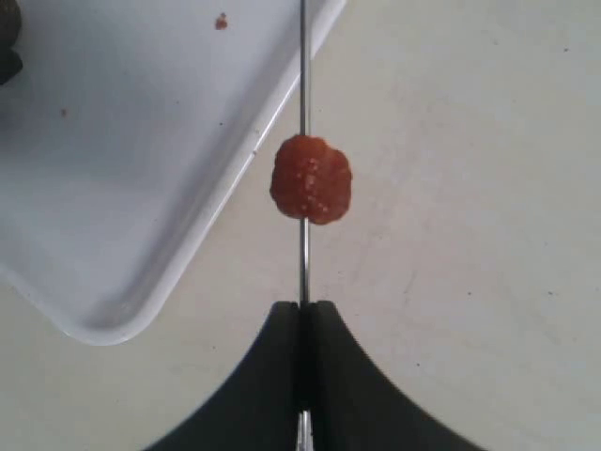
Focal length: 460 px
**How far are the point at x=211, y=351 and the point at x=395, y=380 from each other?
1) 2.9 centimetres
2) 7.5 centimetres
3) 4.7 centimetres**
2)

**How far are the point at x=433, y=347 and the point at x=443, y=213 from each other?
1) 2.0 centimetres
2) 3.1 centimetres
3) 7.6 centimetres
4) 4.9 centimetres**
4)

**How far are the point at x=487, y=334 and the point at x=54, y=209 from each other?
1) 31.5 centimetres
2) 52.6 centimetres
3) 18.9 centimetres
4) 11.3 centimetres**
3)

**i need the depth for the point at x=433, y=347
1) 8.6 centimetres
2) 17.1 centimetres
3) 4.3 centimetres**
2)

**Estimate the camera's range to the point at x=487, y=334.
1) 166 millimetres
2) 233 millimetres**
1)

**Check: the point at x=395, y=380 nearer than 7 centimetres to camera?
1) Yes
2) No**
2)

